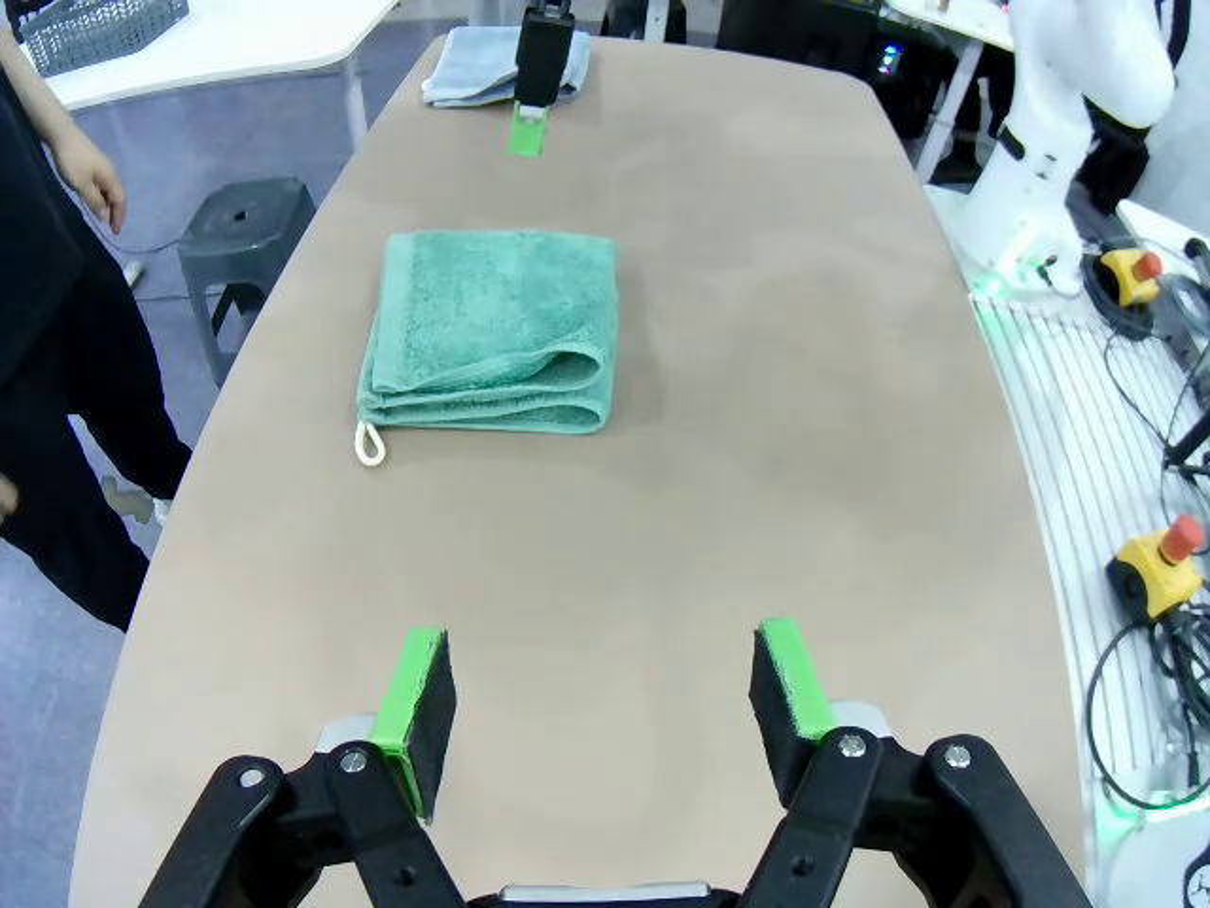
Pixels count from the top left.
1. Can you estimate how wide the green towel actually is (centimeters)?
17.2 cm
